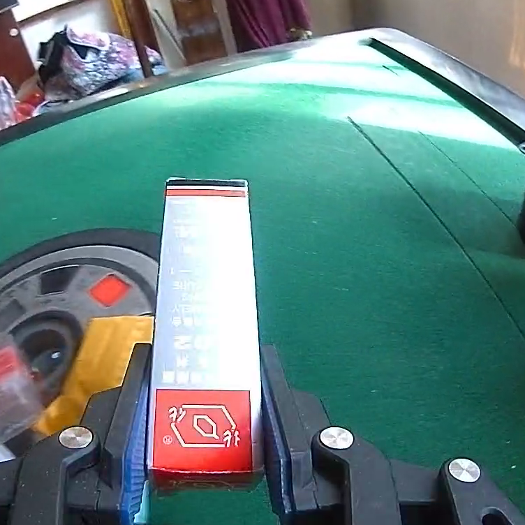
With the gripper opened to 4cm, will the long red-and-white carton fit between the fingers?
A. Yes
B. No
Answer:
A
What's the camera depth reading for the long red-and-white carton?
A. 23.9cm
B. 50.7cm
C. 11.3cm
D. 5.3cm
Answer:
C
